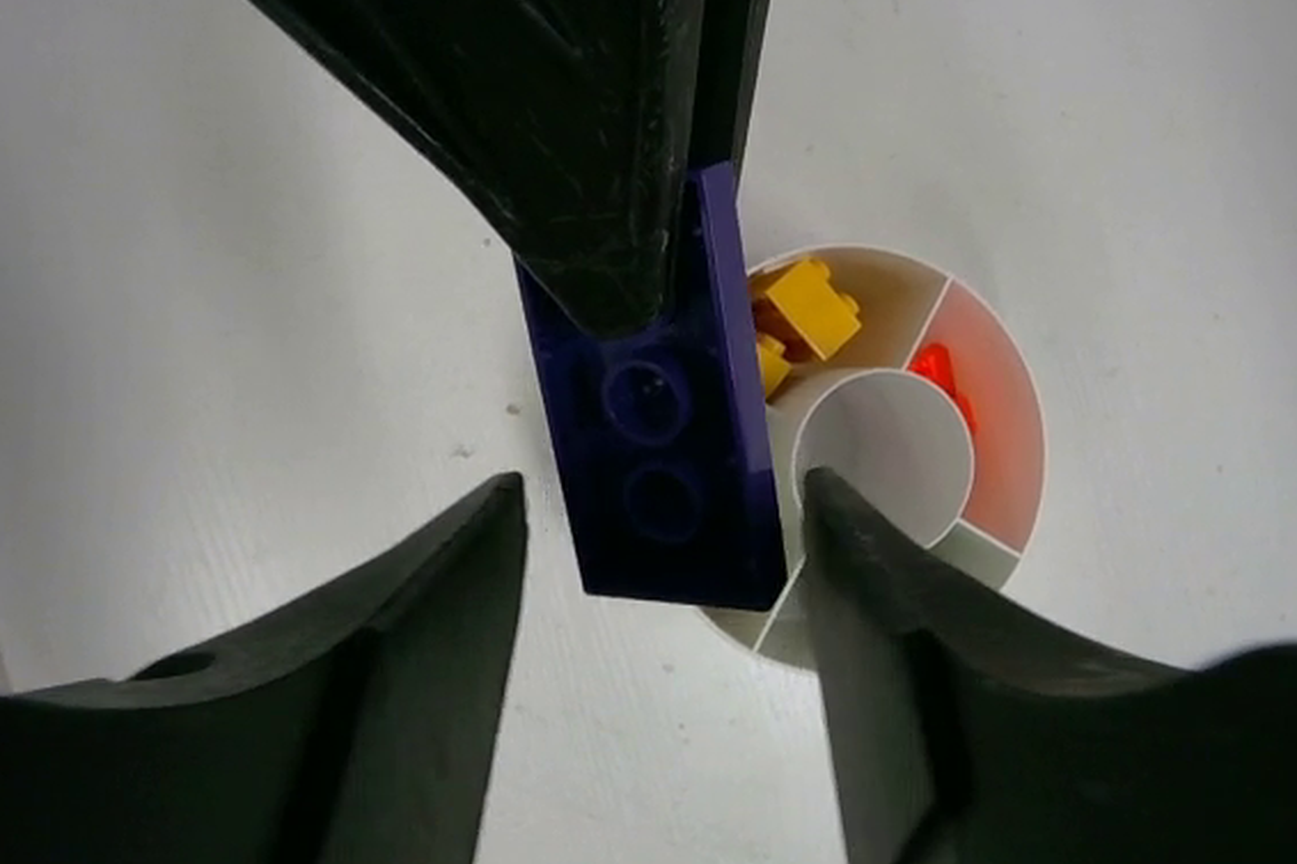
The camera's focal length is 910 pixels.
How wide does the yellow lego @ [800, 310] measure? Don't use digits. three centimetres
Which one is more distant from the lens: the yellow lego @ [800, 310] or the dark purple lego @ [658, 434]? the yellow lego
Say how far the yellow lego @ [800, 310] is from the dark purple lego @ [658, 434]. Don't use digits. nineteen centimetres
